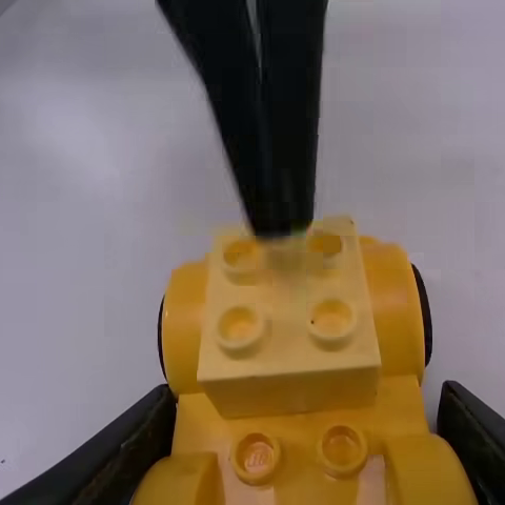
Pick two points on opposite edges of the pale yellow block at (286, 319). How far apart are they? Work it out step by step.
True size ≈ 3.1 cm
Opposite edges: (202, 332), (370, 307)
Size in pixels = √((370 − 202)² + (332 − 307)²) = 170 px
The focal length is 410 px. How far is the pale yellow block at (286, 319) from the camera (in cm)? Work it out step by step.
Depth = focal length × true size / size in pixels = 410 × 3.1 / 170 = 7.5 cm
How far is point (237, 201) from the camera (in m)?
0.156
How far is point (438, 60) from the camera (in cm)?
20.7
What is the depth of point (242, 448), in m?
0.078
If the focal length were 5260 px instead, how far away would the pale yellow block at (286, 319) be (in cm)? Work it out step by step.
Depth = focal length × true size / size in pixels = 5260 × 3.1 / 170 = 95.9 cm
